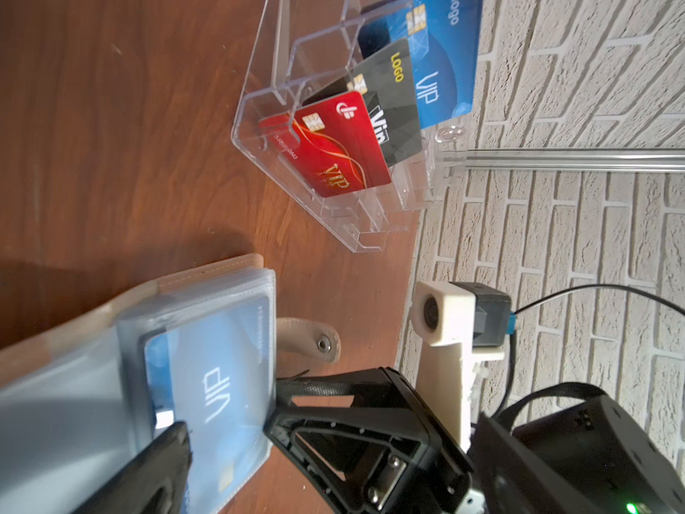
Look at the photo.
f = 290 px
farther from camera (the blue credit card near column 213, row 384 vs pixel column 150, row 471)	the blue credit card near column 213, row 384
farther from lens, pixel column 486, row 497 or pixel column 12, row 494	pixel column 486, row 497
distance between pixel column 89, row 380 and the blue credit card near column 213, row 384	4.2 cm
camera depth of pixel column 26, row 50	7.2 cm
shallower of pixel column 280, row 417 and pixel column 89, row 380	pixel column 89, row 380
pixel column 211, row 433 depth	11.3 cm
